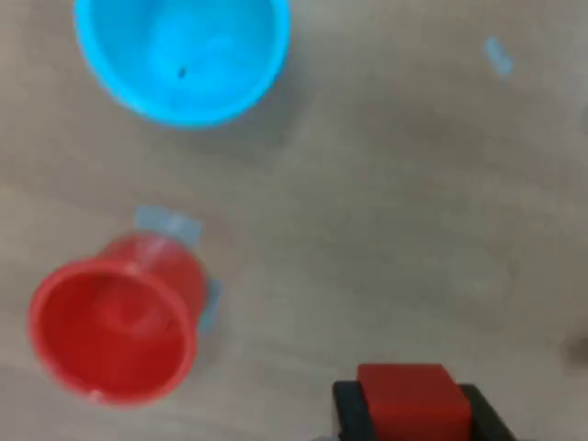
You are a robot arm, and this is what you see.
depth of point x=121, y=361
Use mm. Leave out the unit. 365
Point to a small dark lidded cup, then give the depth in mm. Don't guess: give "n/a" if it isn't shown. n/a
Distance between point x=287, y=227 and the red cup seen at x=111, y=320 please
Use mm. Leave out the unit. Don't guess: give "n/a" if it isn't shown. 140
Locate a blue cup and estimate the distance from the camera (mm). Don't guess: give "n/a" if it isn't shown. x=183, y=53, 332 mm
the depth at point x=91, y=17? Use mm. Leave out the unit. 267
